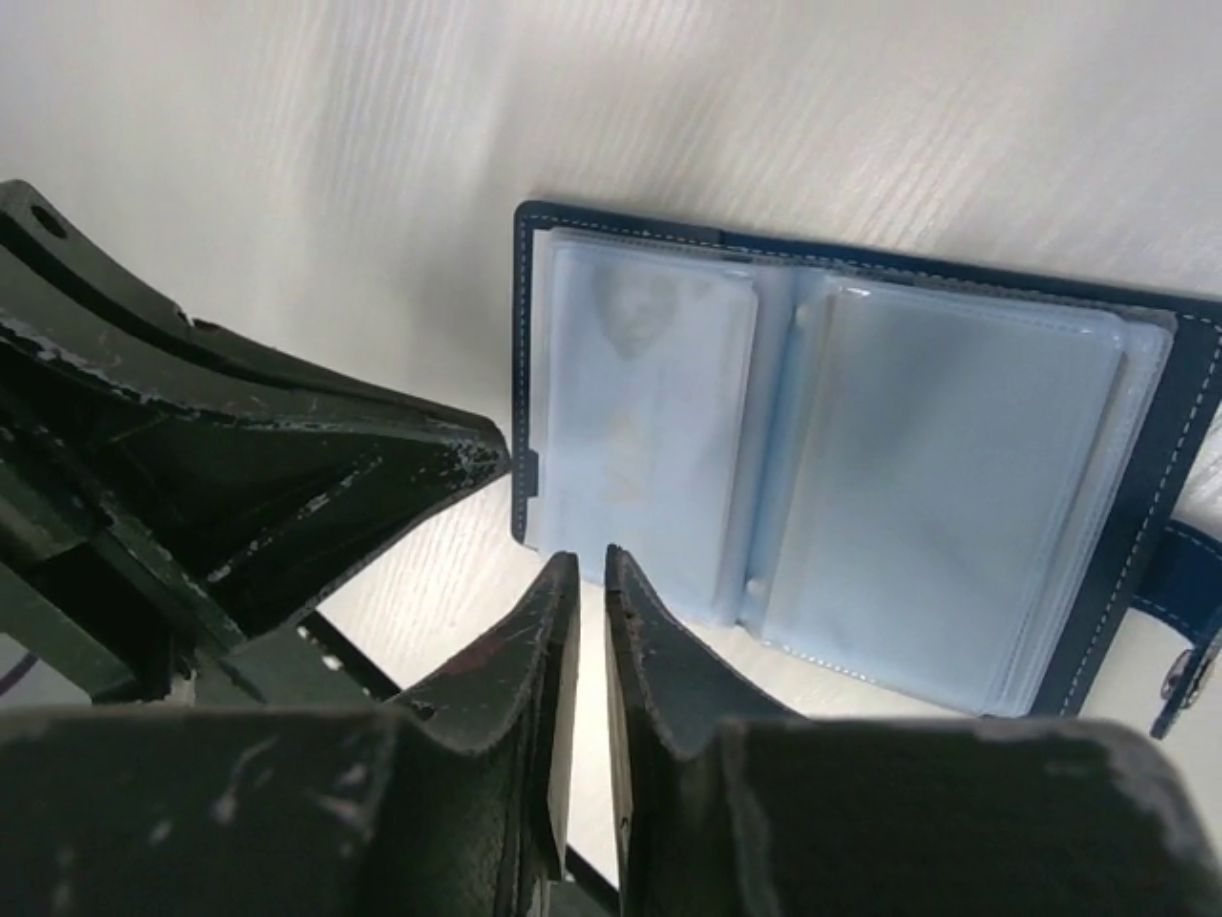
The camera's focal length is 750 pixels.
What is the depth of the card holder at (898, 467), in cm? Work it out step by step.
True size: about 15.8 cm
Edges: (516, 422), (1165, 517)
Apparent size = sqrt((1165 - 516)^2 + (517 - 422)^2) = 656 px
Distance = focal length * true size / apparent size = 750 * 15.8 / 656 = 18.1 cm
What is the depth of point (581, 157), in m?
0.19
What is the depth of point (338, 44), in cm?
21.2
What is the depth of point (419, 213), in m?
0.22
